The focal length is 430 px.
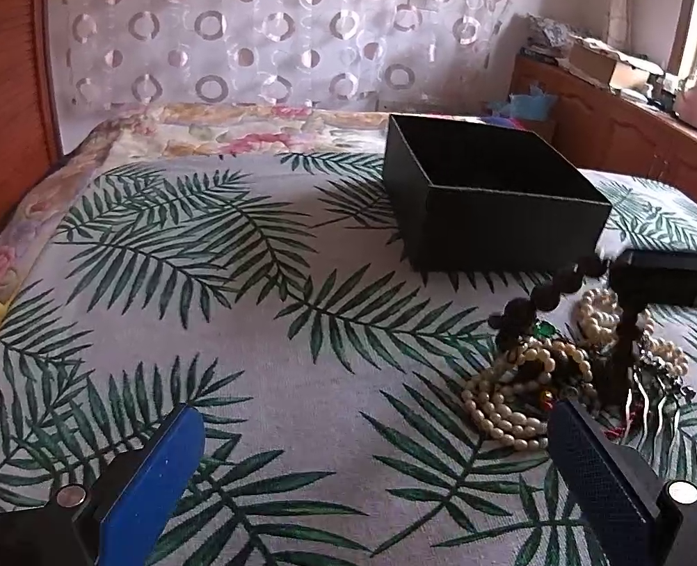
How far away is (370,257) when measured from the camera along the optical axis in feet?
0.852

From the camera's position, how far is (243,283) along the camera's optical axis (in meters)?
0.233

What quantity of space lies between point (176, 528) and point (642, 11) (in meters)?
2.490

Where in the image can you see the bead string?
(552, 291)

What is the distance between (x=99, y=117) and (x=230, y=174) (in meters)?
1.999

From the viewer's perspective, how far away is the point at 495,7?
177.8 cm

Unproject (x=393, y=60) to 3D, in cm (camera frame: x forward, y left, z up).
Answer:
(193.0, -21.0, 111.2)

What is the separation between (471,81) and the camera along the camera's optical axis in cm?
202.1

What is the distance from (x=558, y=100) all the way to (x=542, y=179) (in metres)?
1.828

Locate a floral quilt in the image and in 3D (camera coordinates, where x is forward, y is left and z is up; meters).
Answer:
[239, 131], at (1.206, 0.332, 0.453)

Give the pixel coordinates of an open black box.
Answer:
(490, 190)

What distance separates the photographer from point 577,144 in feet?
5.405

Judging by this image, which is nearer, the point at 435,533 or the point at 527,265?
the point at 435,533

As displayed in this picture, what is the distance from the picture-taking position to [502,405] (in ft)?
0.571

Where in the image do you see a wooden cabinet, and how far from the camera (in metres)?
(657, 131), 1.209 metres

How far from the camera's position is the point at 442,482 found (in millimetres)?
150

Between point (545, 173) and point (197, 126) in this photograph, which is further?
point (197, 126)

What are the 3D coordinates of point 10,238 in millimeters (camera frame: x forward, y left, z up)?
(612, 636, 83)

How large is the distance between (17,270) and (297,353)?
62.8 centimetres

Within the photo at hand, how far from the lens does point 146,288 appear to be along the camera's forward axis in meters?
0.223

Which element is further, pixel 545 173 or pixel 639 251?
pixel 545 173
